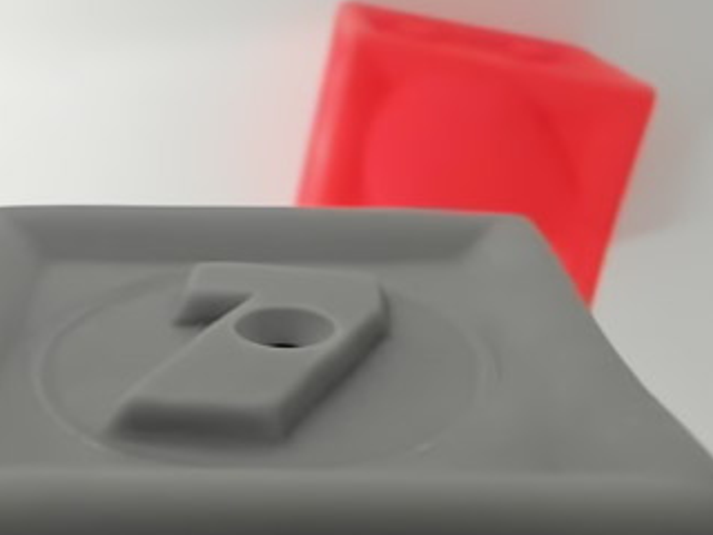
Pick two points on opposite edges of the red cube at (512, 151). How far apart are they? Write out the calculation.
Actual span ≈ 5.6 cm
Edge pixels: (323, 91), (624, 187)
Span in pixels = √((624 − 323)² + (187 − 91)²) = 316 px
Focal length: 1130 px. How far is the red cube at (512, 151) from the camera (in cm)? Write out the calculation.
Depth = focal length × actual span / span in pixels = 1130 × 5.6 / 316 = 20.0 cm
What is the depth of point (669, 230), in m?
0.258
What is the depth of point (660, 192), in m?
0.255
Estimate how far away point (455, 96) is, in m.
0.197
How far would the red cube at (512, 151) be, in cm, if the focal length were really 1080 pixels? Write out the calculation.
Depth = focal length × actual span / span in pixels = 1080 × 5.6 / 316 = 19.1 cm
